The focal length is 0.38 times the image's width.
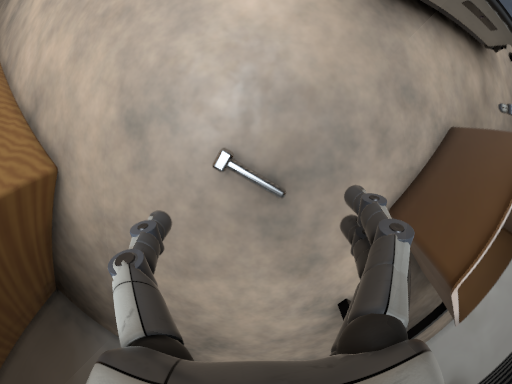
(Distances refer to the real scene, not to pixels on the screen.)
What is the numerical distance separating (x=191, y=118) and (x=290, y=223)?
0.239m

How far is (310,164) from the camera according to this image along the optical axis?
29.6cm

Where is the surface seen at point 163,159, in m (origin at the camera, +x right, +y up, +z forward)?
(-0.153, 0.054, 0.292)

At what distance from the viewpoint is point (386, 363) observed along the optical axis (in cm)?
1.9

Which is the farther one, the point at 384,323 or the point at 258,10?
the point at 258,10

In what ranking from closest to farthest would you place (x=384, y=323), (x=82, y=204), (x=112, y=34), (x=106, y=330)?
1. (x=384, y=323)
2. (x=112, y=34)
3. (x=82, y=204)
4. (x=106, y=330)

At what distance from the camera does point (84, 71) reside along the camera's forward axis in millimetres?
222

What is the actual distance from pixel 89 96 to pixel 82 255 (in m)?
0.437

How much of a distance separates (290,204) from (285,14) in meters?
0.316

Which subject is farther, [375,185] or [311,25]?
[375,185]

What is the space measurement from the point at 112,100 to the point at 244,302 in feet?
1.675

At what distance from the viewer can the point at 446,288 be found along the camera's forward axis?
0.158 metres

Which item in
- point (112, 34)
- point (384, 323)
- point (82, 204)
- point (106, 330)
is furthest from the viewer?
point (106, 330)

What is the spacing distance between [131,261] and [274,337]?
601mm

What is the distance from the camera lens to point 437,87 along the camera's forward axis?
230 millimetres

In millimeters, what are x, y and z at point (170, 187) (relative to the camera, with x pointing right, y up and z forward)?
(-146, 8, 310)

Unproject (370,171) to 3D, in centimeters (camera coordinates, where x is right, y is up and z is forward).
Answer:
(20.1, 3.6, 29.8)

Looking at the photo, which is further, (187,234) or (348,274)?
(348,274)

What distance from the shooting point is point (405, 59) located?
22.0cm

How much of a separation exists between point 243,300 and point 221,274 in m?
0.099

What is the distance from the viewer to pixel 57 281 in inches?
18.24

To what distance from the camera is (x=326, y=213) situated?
32.7cm

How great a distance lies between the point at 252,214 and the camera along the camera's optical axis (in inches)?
12.86
